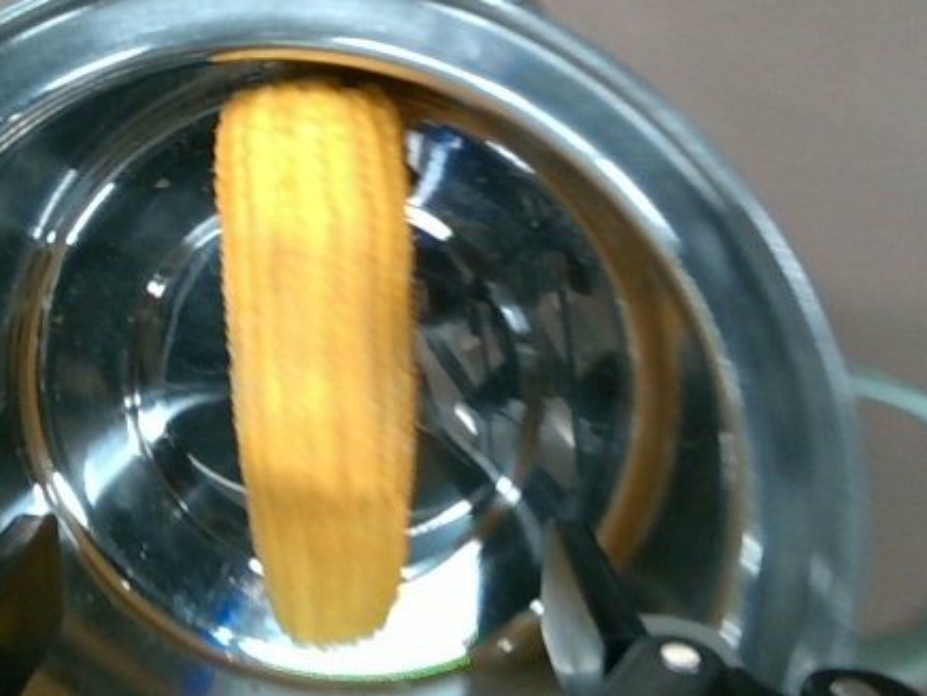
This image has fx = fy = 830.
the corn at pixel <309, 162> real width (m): 0.038
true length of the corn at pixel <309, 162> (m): 0.127
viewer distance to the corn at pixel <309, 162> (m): 0.163
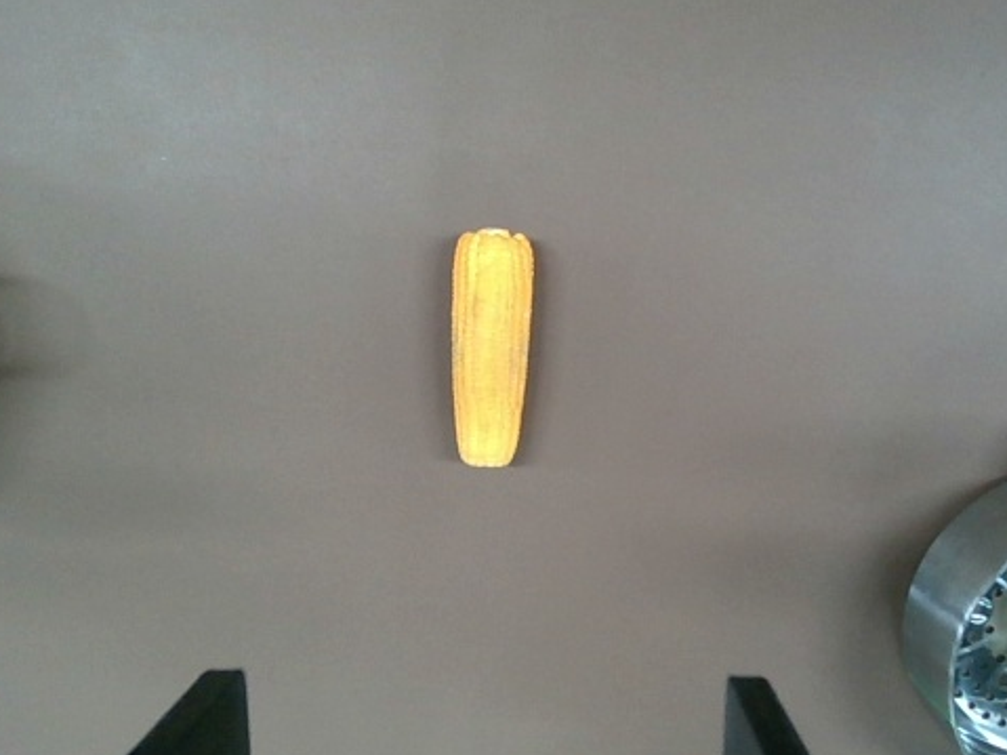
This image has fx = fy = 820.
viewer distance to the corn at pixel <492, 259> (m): 0.503
